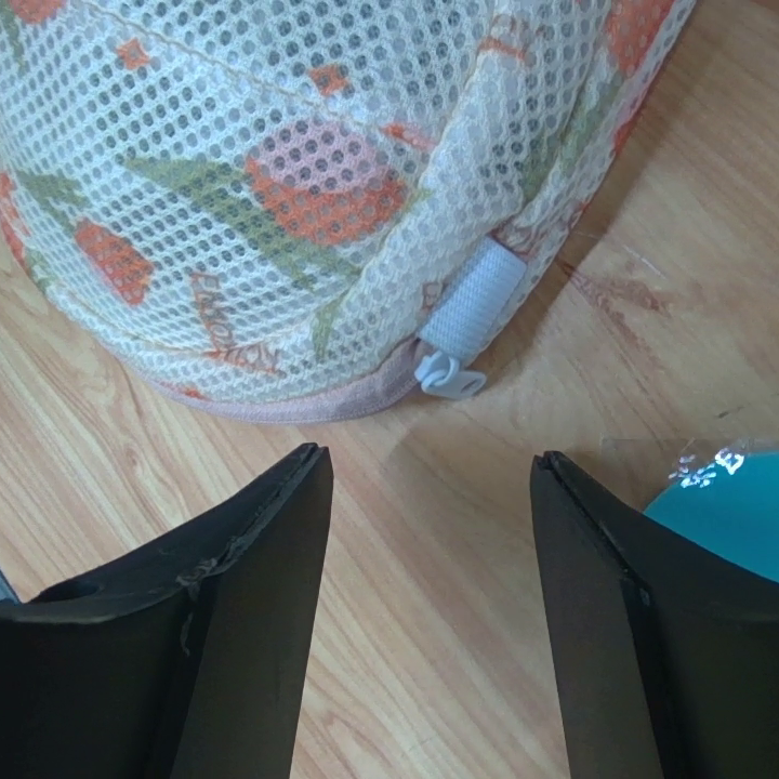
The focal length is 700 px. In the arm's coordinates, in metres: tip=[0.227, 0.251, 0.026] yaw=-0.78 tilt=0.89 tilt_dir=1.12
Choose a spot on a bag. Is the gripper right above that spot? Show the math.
Bag: pixel (282, 179)
Going straight down, the gripper lands at: (450, 457)
Gap right in the image ≈ -0.013 m
Gap up in the image ≈ 0.056 m
Image right, in the arm's axes = (cos(yaw), sin(yaw)) = (cos(-0.78), sin(-0.78)) = (0.711, -0.703)
Image up, in the arm's axes = (-sin(yaw), cos(yaw)) = (0.703, 0.711)
Move = gap right * image right + gap up * image up = -0.013 * (0.711, -0.703) + 0.056 * (0.703, 0.711) = (0.030, 0.049) m
New position = tip + move = (0.227, 0.251) + (0.030, 0.049) = (0.257, 0.300) m
Length of the move = sqrt(0.030^2 + 0.049^2) = 0.057 m
Lined up (within 0.02 m)? 0.057 >= 0.02, so no
